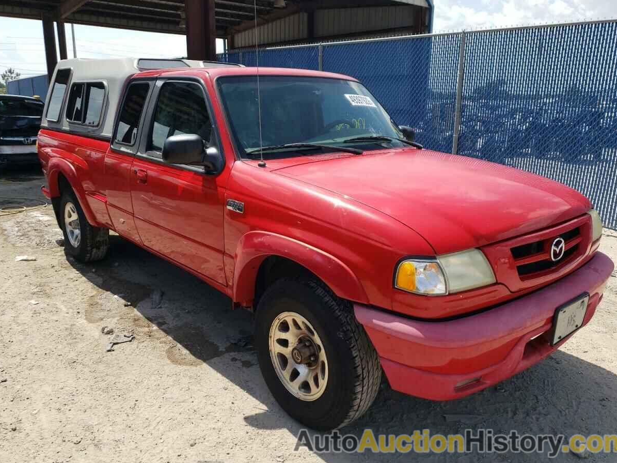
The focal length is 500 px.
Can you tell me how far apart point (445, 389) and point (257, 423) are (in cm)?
115

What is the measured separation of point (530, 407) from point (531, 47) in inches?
213

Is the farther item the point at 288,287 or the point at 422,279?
the point at 288,287

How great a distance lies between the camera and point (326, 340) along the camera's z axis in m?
2.39

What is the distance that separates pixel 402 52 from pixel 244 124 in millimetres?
6078

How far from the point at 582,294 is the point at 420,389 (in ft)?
3.43

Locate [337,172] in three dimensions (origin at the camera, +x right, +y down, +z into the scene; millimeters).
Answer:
(165, -328, 2768)

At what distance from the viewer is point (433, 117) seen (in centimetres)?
792

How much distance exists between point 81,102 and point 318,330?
370cm

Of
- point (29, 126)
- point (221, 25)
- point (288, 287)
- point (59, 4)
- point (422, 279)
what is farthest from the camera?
point (221, 25)

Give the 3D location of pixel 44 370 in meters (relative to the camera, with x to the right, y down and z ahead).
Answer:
(-1.74, 0.91, 3.30)

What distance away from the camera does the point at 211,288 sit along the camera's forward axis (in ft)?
15.3

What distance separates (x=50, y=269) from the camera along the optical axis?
16.9 feet

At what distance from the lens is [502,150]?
23.2ft

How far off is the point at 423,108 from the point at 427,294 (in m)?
6.62

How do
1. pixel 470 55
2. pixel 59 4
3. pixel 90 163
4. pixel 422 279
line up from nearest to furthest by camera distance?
pixel 422 279
pixel 90 163
pixel 470 55
pixel 59 4

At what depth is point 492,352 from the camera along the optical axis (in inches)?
84.9

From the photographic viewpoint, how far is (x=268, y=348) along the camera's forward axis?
9.25 feet

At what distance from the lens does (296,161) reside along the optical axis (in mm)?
2971

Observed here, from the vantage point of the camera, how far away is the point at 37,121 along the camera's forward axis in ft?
33.9

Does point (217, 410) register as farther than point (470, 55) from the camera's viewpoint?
No

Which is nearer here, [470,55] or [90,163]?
[90,163]

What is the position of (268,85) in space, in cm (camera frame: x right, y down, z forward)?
(-27, -100, 341)
